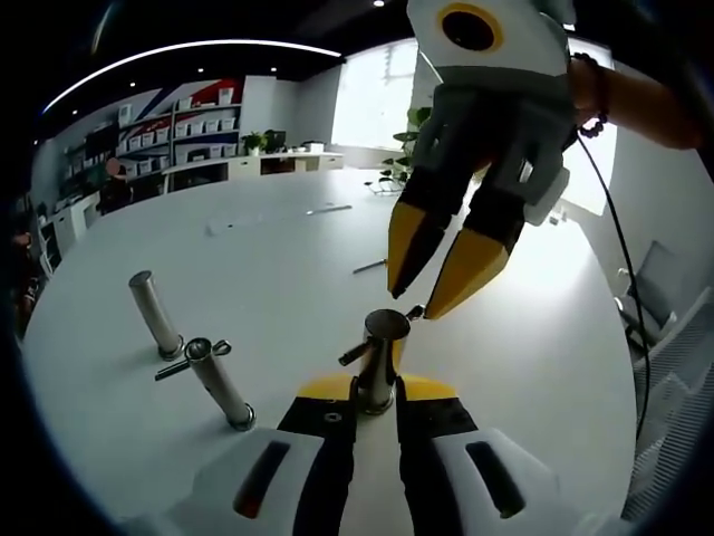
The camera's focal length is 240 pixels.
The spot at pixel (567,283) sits 31.0 cm from the camera.
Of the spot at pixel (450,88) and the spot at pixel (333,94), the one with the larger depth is the spot at pixel (333,94).
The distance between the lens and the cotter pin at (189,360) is 6.5 cm.
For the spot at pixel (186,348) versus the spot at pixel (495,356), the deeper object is the spot at pixel (495,356).
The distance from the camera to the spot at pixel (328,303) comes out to 20.7 cm.
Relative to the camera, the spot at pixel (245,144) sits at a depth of 262.4 cm.
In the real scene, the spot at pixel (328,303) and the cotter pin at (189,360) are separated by 14.5 cm, point to point.
